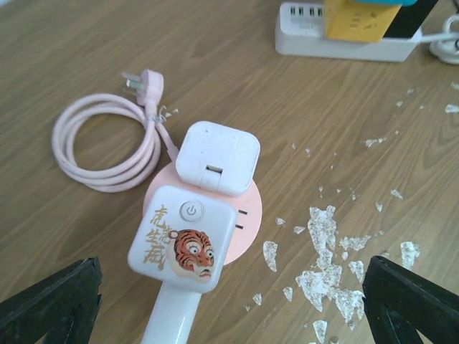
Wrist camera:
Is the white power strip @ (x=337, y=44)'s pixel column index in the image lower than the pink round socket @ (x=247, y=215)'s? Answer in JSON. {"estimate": "no"}
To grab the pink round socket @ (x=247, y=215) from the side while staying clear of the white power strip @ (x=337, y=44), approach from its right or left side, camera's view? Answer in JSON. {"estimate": "left"}
